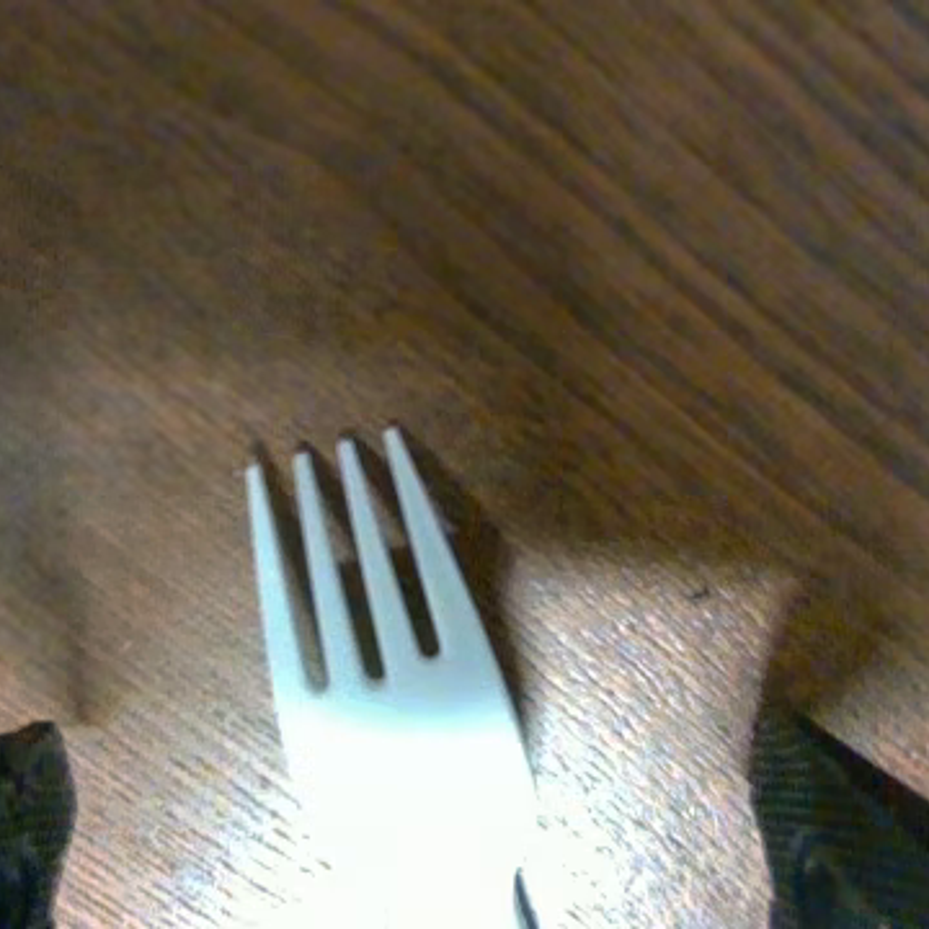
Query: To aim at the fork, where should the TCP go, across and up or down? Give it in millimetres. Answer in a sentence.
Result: Lining the jaws up with the fork requires a translation of 1mm to the right and 8mm up.
